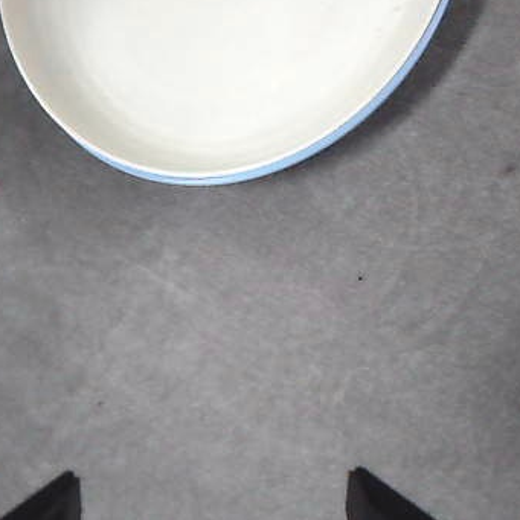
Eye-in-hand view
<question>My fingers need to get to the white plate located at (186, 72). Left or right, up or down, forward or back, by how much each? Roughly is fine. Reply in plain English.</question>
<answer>11 mm to the left, 67 mm up and 235 mm forward, gripper frame.</answer>
